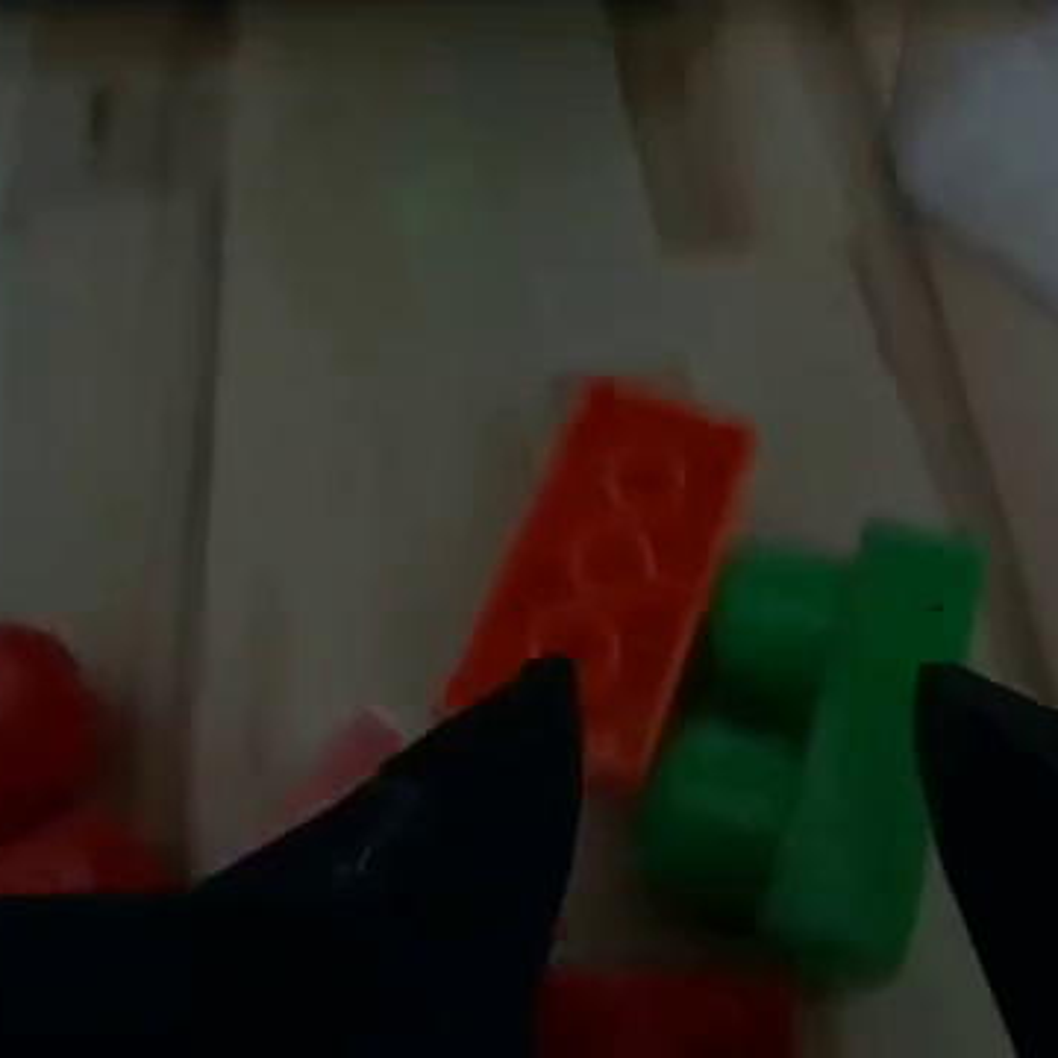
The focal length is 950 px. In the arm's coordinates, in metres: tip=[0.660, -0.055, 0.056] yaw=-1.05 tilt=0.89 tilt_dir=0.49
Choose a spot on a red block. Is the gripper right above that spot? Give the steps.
Red block: pixel (606, 577)
Going straight down, the gripper lands at: (732, 762)
Offset right in the picture ~ -0.019 m
Offset up in the picture ~ 0.029 m
Picture right, in the arm's axes = (cos(yaw), sin(yaw)) = (cos(-1.05), sin(-1.05)) = (0.498, -0.867)
Picture up, in the arm's axes = (-sin(yaw), cos(yaw)) = (0.867, 0.498)
Move = offset right * picture right + offset up * picture up = -0.019 * (0.498, -0.867) + 0.029 * (0.867, 0.498) = (0.016, 0.031) m
New position = tip + move = (0.660, -0.055) + (0.016, 0.031) = (0.676, -0.024) m
Length of the move = sqrt(0.016**2 + 0.031**2) = 0.035 m
Lined up (within 0.02 m)? 0.035 >= 0.02, so no
